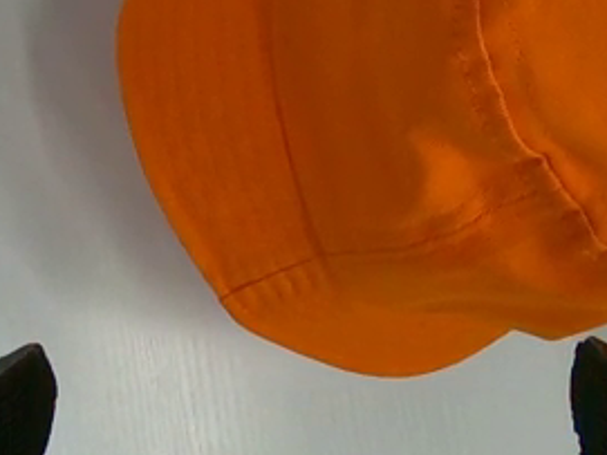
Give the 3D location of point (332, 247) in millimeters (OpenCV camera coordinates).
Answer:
(8, 6, 250)

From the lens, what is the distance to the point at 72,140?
13.51 inches

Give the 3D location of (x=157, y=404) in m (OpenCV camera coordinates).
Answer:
(-0.060, 0.073, 0.361)

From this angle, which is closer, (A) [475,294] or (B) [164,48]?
(A) [475,294]

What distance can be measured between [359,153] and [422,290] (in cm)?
4.4

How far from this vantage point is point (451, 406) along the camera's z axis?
17.44 inches

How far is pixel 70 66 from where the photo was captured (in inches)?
13.50

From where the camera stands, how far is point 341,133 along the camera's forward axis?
0.754 ft

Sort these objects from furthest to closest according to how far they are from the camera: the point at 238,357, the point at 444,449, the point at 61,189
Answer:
1. the point at 444,449
2. the point at 238,357
3. the point at 61,189

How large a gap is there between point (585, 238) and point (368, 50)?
0.07 metres

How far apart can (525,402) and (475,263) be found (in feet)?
0.89

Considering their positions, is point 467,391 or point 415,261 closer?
point 415,261

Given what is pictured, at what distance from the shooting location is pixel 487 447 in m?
0.46

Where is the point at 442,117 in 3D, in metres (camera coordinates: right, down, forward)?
(0.032, -0.025, 0.199)

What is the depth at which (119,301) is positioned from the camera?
0.35 metres

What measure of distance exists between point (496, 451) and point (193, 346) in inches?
7.34

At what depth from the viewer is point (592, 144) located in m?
0.19

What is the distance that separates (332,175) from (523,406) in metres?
0.28

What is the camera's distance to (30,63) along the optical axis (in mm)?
335

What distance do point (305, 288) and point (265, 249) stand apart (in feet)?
0.06

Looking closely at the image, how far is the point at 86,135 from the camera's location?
1.135ft

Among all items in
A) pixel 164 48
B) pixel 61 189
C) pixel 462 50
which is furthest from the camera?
pixel 61 189

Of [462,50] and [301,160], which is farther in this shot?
[301,160]
